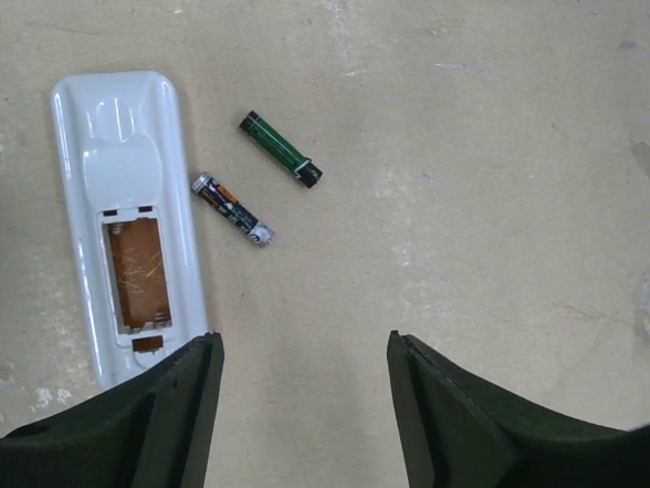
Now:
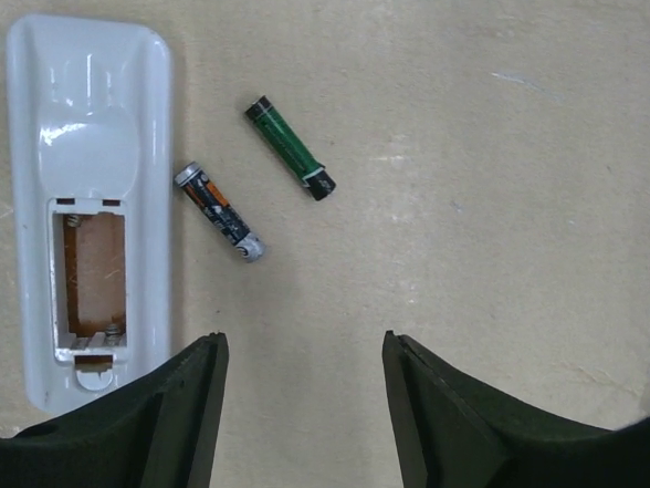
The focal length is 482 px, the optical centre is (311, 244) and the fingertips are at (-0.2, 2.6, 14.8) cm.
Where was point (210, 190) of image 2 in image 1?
[221, 191]
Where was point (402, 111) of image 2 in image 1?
[367, 106]
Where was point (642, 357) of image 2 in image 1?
[625, 288]
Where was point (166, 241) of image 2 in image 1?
[192, 238]
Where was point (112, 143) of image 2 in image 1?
[140, 162]
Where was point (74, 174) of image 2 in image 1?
[114, 190]
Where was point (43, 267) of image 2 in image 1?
[99, 270]
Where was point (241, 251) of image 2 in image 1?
[254, 238]
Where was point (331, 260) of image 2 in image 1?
[330, 238]
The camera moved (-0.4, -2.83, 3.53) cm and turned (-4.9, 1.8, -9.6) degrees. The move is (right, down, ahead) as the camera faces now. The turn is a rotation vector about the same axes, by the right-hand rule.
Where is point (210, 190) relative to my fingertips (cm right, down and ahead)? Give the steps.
In image 1: (221, 191)
Lens distortion: small
Corrected for the turn = (221, 191) rotated by (4.9, -1.8, 9.6) degrees = (218, 133)
Parallax in y = 133 - 190 = -57 px
Pixels from centre = 133 - 244 = -111 px
Depth = (focal length × move down - pixels from centre × move ahead) / parallax = (482 × (-2.83) - (-111) × 3.53) / (-57) = (-1364.06 - (-391.83)) / (-57) = -972.23 / (-57) = 17.1 cm
Right of the camera = (x - centre x) × depth / focal length = (210 - 311) × 17.1 / 482 = -3.6 cm
Down from the camera = (y - centre y) × depth / focal length = (190 - 244) × 17.1 / 482 = -1.9 cm
Offset = (right, down, depth) - fingertips = (-3.6, -1.9, 17.1) - (-0.2, 2.6, 14.8) = (-3.4, -4.5, 2.3) cm
Would the fingertips close on that exact spot? no
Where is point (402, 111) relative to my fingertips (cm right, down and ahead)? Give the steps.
In image 1: (367, 106)
Lens distortion: small
Corrected for the turn = (367, 106) rotated by (4.9, -1.8, 9.6) degrees = (379, 71)
Parallax in y = 71 - 111 = -40 px
Pixels from centre = 71 - 244 = -173 px
Depth = (focal length × move down - pixels from centre × move ahead) / parallax = (482 × (-2.83) - (-173) × 3.53) / (-40) = (-1364.06 - (-610.69)) / (-40) = -753.37 / (-40) = 18.8 cm
Right of the camera = (x - centre x) × depth / focal length = (402 - 311) × 18.8 / 482 = 3.5 cm
Down from the camera = (y - centre y) × depth / focal length = (111 - 244) × 18.8 / 482 = -5.2 cm
Offset = (right, down, depth) - fingertips = (3.5, -5.2, 18.8) - (-0.2, 2.6, 14.8) = (3.7, -7.8, 4.0) cm
Would the fingertips close on that exact spot? no
